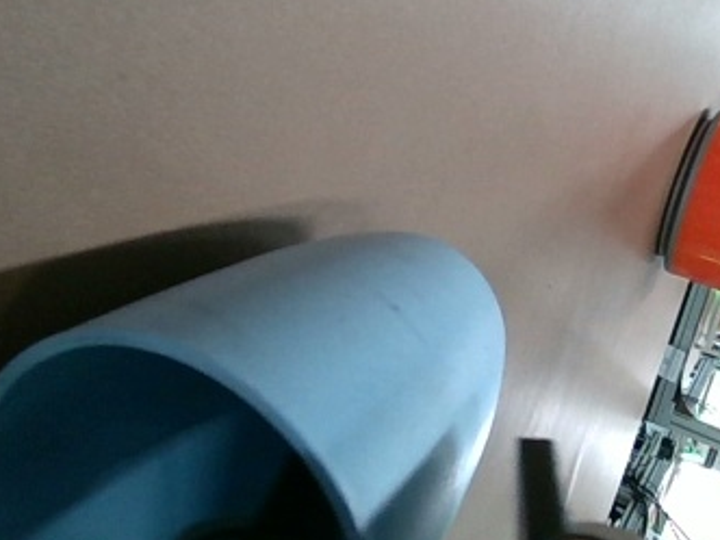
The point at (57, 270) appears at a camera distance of 0.16 m.
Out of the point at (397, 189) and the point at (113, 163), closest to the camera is the point at (113, 163).
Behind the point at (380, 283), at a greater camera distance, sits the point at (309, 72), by 0.03 m.
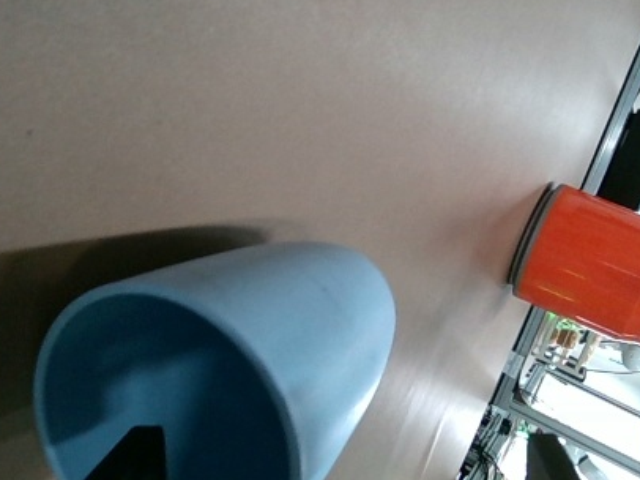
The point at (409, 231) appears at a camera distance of 0.39 m.
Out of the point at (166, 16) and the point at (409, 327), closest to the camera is the point at (166, 16).
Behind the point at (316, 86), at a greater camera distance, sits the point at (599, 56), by 0.55 m.
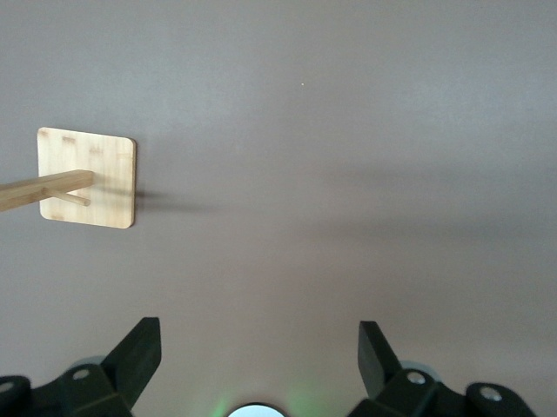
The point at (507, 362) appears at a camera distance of 0.68 m.
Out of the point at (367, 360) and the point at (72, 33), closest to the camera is the point at (367, 360).
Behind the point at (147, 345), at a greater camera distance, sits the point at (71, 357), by 0.53 m.
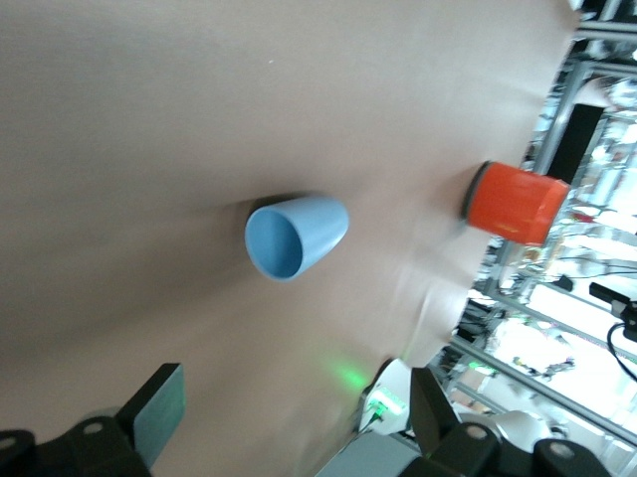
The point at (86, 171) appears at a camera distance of 0.26 m.
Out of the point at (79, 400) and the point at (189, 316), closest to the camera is the point at (79, 400).
